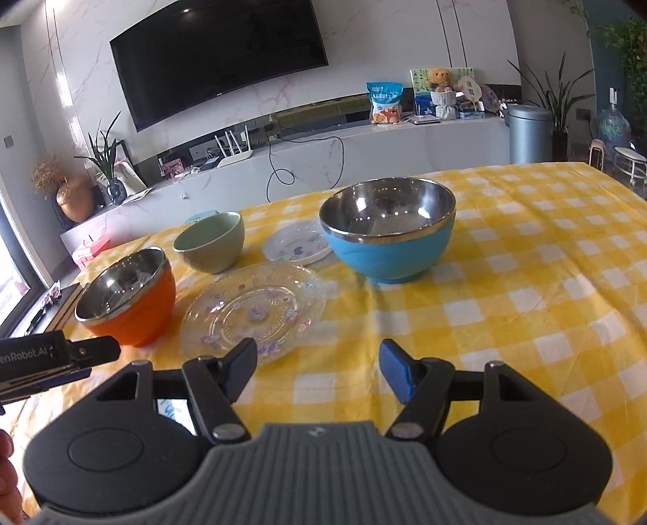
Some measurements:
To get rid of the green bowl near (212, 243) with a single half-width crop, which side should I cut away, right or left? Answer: left
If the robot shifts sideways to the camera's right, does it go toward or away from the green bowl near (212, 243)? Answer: away from
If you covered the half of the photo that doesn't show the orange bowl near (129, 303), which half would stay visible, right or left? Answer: left
